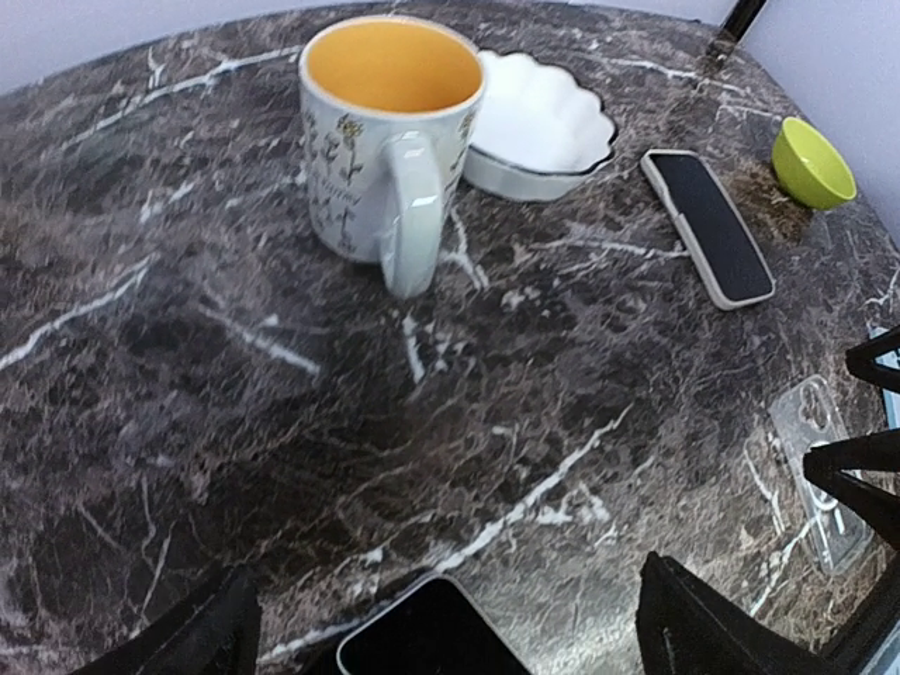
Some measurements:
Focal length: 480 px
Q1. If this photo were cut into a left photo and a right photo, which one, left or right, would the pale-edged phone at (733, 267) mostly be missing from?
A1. left

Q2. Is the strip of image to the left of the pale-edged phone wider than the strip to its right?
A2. yes

